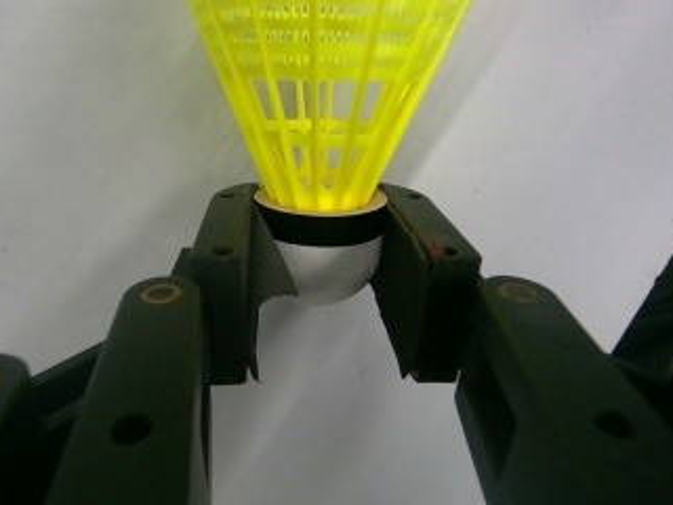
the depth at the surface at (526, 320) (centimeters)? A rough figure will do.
7 cm
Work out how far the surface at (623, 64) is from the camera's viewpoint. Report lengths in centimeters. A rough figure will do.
15 cm
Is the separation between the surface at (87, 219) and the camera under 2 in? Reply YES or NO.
NO
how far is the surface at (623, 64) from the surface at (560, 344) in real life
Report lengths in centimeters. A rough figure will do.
12 cm
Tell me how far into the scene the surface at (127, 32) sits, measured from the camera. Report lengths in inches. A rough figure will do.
4 in
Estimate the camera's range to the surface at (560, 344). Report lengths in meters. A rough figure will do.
0.07 m
